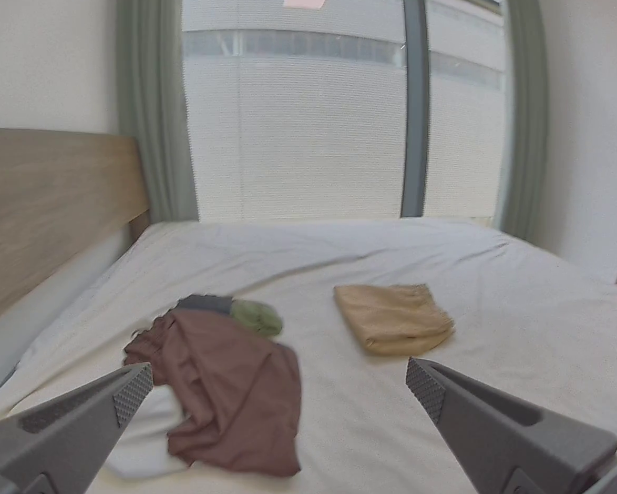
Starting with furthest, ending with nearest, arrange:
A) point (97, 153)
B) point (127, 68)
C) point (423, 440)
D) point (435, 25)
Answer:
point (435, 25), point (127, 68), point (97, 153), point (423, 440)

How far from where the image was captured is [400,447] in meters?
0.34

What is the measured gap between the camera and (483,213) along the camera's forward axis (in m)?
1.84

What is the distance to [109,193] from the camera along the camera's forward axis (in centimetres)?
87.6

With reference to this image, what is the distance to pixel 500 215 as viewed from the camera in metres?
1.76

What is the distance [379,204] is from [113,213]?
151.6 centimetres

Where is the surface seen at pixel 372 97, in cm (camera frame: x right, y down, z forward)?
(41.4, -91.4, 152.6)

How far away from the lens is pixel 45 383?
1.078 feet

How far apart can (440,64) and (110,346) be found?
2.10 metres

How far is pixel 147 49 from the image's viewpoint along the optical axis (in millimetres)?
973

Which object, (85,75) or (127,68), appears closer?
(85,75)

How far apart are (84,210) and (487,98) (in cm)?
237.2

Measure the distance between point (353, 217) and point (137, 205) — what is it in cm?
126.8

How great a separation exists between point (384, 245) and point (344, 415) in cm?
85.3

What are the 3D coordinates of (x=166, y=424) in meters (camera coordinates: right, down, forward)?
(-0.186, 0.247, 0.303)

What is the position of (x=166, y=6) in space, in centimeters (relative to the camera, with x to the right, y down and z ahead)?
(-66.4, -118.2, 91.8)

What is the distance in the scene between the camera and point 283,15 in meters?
1.24

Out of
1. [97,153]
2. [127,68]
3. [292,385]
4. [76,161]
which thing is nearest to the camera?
[292,385]

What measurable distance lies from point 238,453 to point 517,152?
2229mm

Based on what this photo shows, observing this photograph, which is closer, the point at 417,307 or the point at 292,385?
the point at 292,385

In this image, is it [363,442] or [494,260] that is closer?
[363,442]

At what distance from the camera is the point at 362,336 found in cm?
55.7

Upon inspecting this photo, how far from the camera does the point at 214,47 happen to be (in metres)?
1.22
